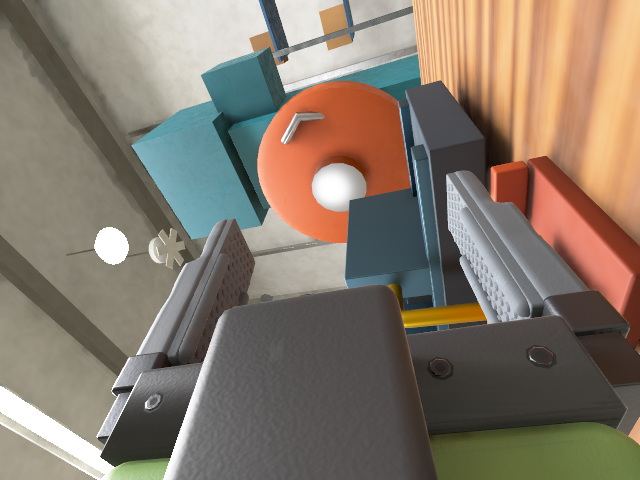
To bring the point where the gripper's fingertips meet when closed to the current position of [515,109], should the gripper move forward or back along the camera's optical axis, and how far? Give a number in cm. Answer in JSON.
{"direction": "forward", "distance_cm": 11.9}

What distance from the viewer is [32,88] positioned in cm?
428.7

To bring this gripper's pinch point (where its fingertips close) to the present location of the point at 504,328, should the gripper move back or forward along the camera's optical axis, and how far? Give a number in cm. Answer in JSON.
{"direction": "back", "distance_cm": 9.0}

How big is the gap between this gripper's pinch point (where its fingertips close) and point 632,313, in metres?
0.143

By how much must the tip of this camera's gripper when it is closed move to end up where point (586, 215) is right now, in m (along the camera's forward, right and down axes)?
(0.022, 0.132, -0.005)

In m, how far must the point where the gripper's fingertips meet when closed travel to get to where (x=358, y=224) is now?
0.375

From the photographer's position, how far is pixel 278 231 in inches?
256.27

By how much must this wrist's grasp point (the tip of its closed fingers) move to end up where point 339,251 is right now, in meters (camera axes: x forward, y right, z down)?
(6.504, 0.374, 0.235)

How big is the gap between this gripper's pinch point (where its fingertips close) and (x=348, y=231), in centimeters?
36.6

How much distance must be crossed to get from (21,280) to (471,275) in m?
4.761

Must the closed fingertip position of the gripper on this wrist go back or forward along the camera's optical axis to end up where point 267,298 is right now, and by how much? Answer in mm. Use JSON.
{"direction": "back", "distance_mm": 96}

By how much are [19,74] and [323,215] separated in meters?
4.779

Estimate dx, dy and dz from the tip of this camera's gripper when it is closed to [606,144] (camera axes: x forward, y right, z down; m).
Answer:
(0.009, 0.132, -0.039)

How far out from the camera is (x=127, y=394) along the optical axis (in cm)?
9.0

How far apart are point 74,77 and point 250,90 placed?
15.402 feet

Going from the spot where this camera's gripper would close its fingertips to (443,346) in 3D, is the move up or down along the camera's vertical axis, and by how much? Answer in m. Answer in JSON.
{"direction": "down", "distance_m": 0.030}

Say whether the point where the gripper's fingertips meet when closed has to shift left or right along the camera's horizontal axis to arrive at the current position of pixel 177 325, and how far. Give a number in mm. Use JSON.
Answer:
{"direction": "left", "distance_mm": 55}

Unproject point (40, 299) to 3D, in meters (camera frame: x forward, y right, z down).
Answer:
(3.769, -3.116, 0.663)

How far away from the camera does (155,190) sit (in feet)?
20.105

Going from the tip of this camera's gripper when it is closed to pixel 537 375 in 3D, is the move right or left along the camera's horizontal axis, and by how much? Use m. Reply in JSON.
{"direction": "right", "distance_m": 0.028}
